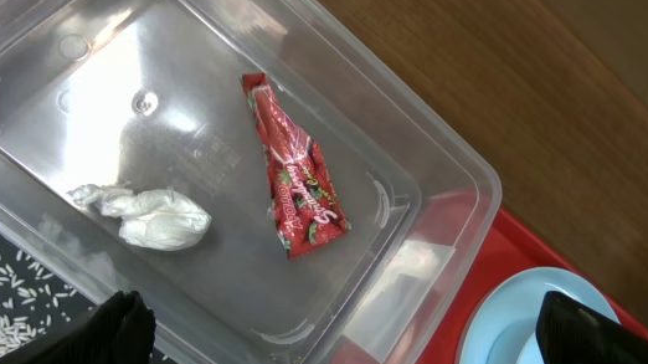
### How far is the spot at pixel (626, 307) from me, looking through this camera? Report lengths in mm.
387 millimeters

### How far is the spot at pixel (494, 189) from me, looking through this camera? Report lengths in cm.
23.9 centimeters

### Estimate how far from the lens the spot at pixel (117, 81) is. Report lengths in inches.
11.4 inches

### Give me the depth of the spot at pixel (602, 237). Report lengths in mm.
392 millimeters

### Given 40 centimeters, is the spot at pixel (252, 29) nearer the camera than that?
yes

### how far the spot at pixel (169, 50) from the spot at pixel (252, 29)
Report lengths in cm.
6.3 centimeters

